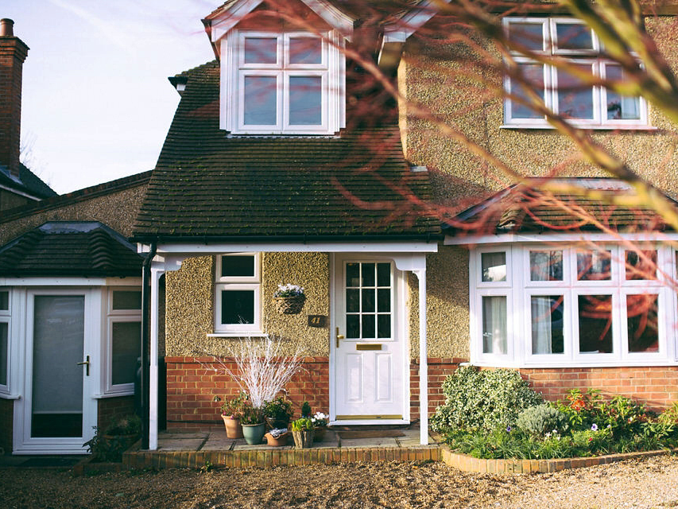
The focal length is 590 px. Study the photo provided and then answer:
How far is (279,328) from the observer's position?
8847 millimetres

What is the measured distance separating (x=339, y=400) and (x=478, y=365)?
6.99 feet

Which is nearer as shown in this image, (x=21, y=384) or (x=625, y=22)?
(x=625, y=22)

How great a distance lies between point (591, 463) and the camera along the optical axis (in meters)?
6.81

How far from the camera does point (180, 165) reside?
896cm

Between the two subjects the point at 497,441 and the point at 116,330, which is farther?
the point at 116,330

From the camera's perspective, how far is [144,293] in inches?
306

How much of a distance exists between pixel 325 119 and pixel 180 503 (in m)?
6.09

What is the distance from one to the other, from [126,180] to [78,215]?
3.17ft

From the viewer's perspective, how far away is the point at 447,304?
8757 millimetres

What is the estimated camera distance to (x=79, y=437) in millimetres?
8728

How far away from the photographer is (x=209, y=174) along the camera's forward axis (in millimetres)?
8796

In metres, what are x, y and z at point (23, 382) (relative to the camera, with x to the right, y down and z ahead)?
(-4.59, 1.86, 8.73)

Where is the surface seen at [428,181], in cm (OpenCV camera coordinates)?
(132, -107, 867)

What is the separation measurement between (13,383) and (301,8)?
8.48 meters

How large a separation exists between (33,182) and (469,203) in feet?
47.1

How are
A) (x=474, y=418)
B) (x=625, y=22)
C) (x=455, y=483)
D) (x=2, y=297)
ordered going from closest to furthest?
(x=625, y=22), (x=455, y=483), (x=474, y=418), (x=2, y=297)

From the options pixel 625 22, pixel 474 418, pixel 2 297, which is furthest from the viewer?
pixel 2 297

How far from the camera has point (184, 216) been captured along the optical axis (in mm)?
7979

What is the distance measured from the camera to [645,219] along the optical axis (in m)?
7.65

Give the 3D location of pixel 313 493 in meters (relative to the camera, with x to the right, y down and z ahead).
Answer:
(-0.27, 2.52, 6.24)

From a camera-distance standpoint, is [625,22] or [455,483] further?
[455,483]

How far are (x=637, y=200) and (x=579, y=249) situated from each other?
1.01 m
